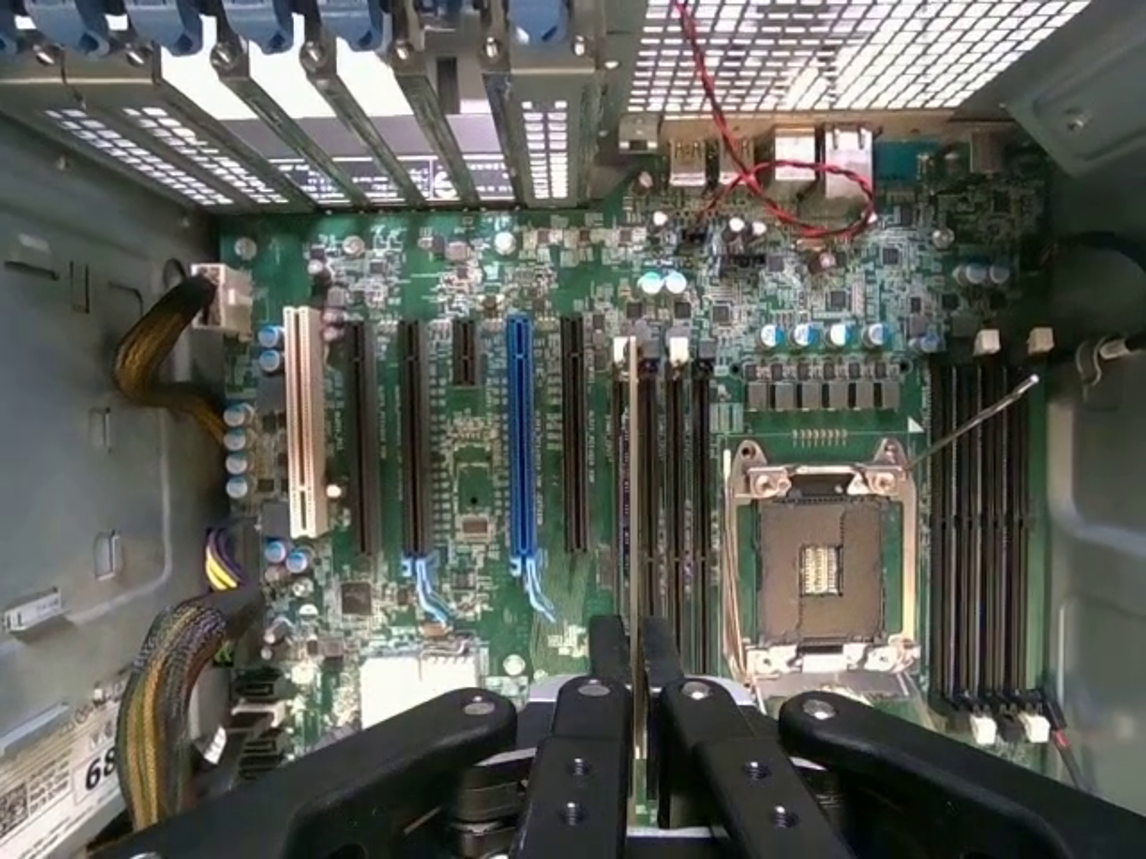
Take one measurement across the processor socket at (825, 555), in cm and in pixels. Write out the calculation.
Physical size ≈ 8.0 cm
Endpoints: (822, 465), (830, 670)
Apparent size = sqrt((830 - 822)^2 + (670 - 465)^2) = 205 px
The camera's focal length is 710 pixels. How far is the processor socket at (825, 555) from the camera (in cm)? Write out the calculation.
Distance = focal length * physical size / apparent size = 710 * 8.0 / 205 = 27.7 cm
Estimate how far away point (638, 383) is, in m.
0.27
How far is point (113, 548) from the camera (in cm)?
21.3
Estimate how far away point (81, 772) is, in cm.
19.9
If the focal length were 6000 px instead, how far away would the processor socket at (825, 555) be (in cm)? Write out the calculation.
Distance = focal length * physical size / apparent size = 6000 * 8.0 / 205 = 234.1 cm
